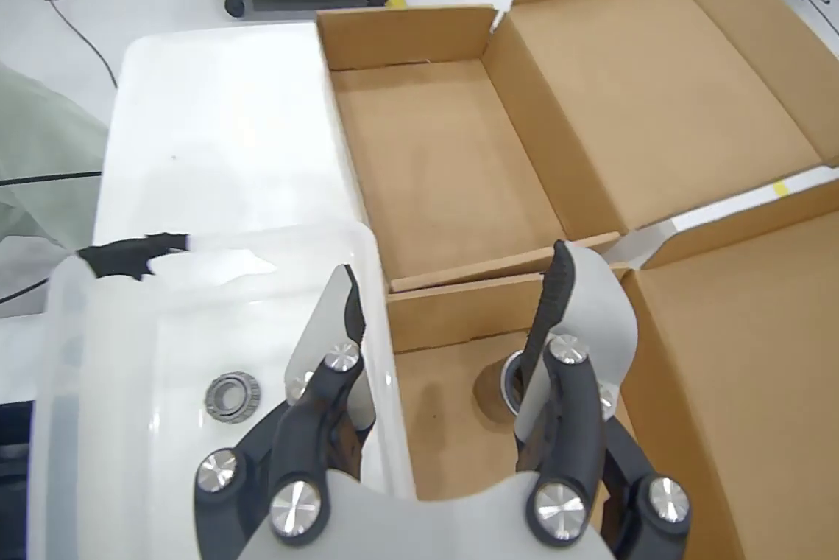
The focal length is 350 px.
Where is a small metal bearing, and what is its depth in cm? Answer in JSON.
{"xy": [231, 396], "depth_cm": 26.6}
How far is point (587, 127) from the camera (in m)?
0.336
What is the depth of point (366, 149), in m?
0.375
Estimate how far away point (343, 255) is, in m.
0.270
